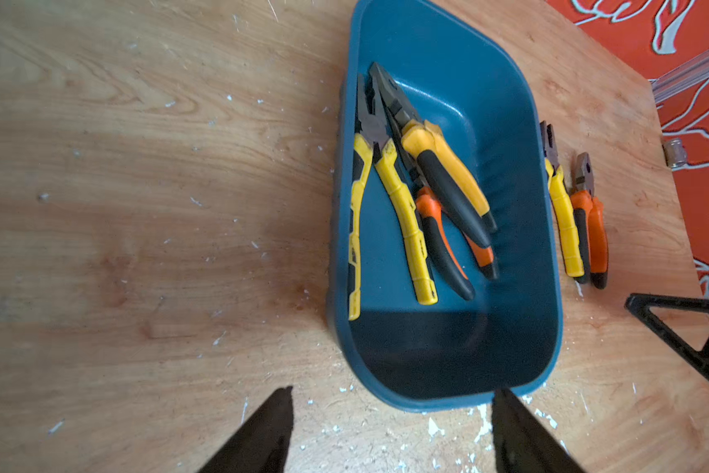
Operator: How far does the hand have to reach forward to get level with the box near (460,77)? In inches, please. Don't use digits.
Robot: Nine inches.
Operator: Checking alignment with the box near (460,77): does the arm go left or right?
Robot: Right.
